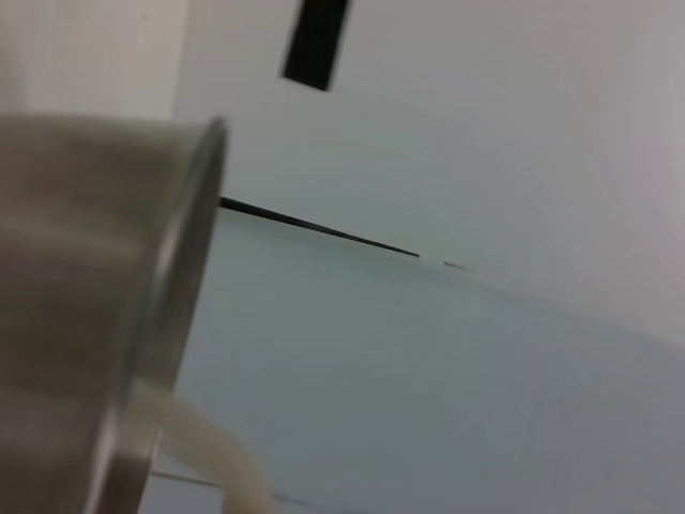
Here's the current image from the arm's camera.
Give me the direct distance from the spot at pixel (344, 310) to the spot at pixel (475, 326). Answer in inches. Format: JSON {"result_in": 6.9}
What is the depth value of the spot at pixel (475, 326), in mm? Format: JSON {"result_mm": 820}
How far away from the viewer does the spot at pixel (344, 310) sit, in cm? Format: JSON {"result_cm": 76.8}
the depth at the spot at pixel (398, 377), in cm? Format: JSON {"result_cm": 70.3}
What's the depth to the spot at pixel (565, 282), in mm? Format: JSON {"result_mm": 891}
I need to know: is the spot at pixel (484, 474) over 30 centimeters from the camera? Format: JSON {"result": true}
